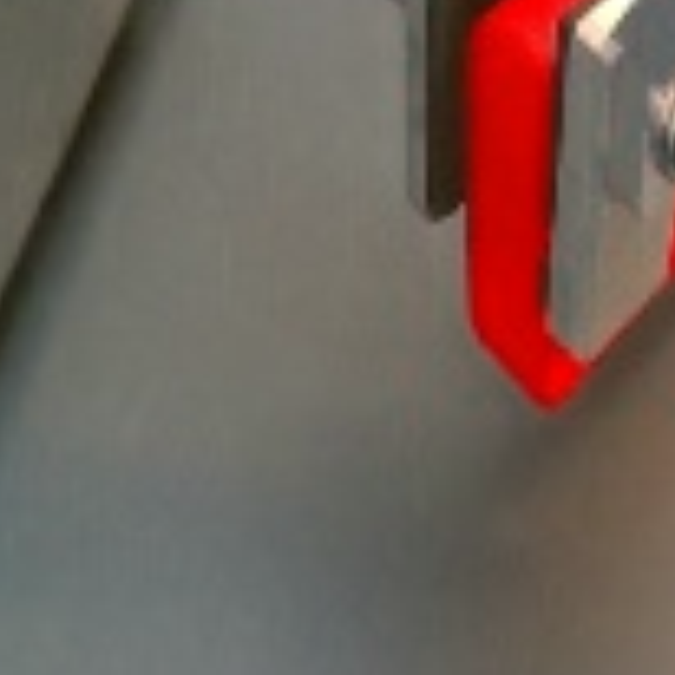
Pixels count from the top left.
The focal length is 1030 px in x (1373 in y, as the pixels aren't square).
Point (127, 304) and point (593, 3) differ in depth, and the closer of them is point (593, 3).
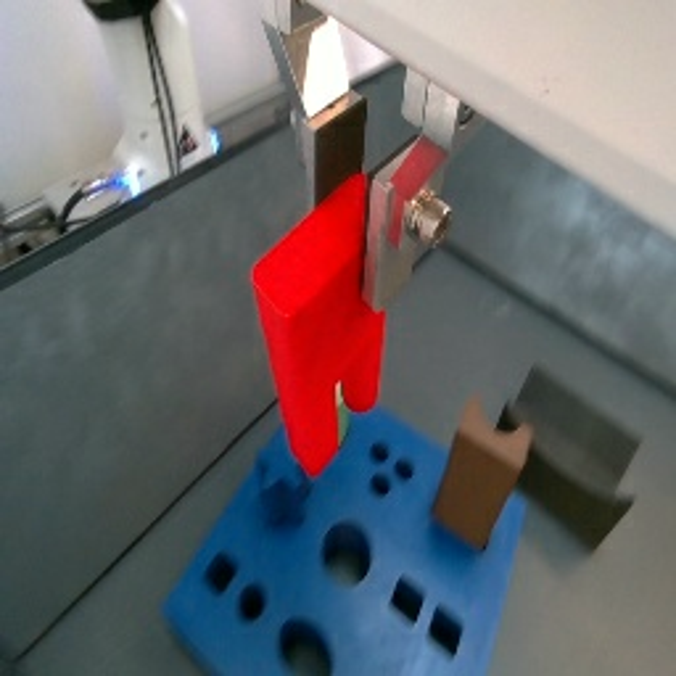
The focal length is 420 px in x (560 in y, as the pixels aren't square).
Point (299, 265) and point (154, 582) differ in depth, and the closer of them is point (299, 265).
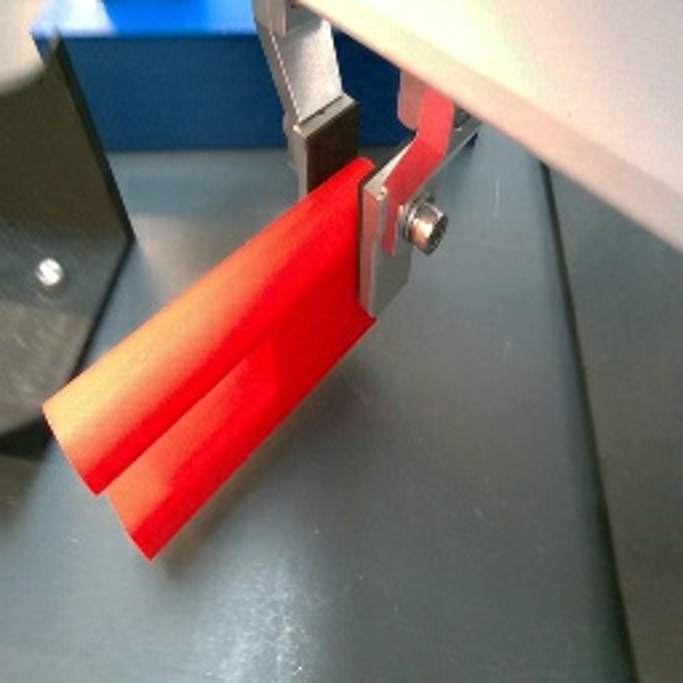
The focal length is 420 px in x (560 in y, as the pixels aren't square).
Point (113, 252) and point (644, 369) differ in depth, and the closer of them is point (644, 369).
